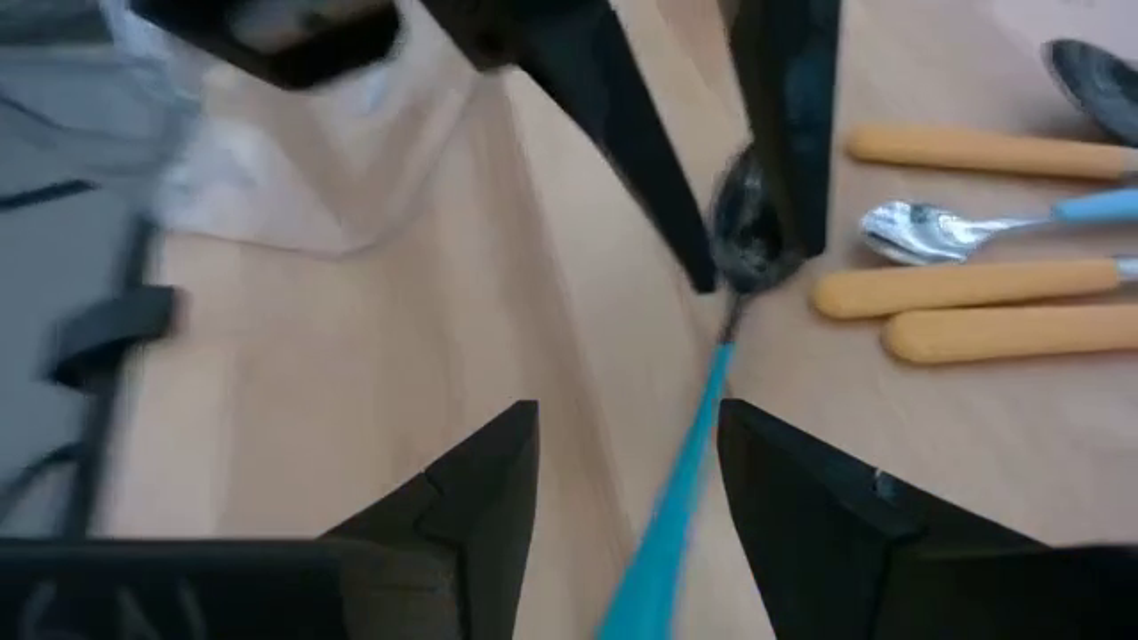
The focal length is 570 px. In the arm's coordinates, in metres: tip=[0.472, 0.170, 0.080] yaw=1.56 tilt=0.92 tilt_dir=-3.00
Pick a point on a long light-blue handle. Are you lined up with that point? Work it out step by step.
Long light-blue handle: at (685, 480)
Where the gripper would land, going straight down: (656, 515)
Error right in the picture ≈ 0.010 m
Error up in the picture ≈ 0.011 m
Picture right, in the arm's axes = (cos(yaw), sin(yaw)) = (cos(1.56), sin(1.56)) = (0.011, 1.000)
Picture up, in the arm's axes = (-sin(yaw), cos(yaw)) = (-1.000, 0.011)
Move = error right · picture right + error up · picture up = 0.010 · (0.011, 1.000) + 0.011 · (-1.000, 0.011) = (-0.011, 0.010) m
New position = tip + move = (0.472, 0.170) + (-0.011, 0.010) = (0.461, 0.180) m
Distance to move = √((-0.011)² + 0.010²) = 0.015 m
Lined up (within 0.02 m)? 0.015 < 0.02, so yes
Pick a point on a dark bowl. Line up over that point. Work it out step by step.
Dark bowl: at (747, 232)
Where the gripper would land, going straight down: (656, 515)
Error right in the picture ≈ 0.041 m
Error up in the picture ≈ 0.097 m
Picture right, in the arm's axes = (cos(yaw), sin(yaw)) = (cos(1.56), sin(1.56)) = (0.011, 1.000)
Picture up, in the arm's axes = (-sin(yaw), cos(yaw)) = (-1.000, 0.011)
Move = error right · picture right + error up · picture up = 0.041 · (0.011, 1.000) + 0.097 · (-1.000, 0.011) = (-0.097, 0.042) m
New position = tip + move = (0.472, 0.170) + (-0.097, 0.042) = (0.375, 0.212) m
Distance to move = √((-0.097)² + 0.042²) = 0.106 m
Already lined up (within 0.02 m)? 0.106 ≥ 0.02, so no
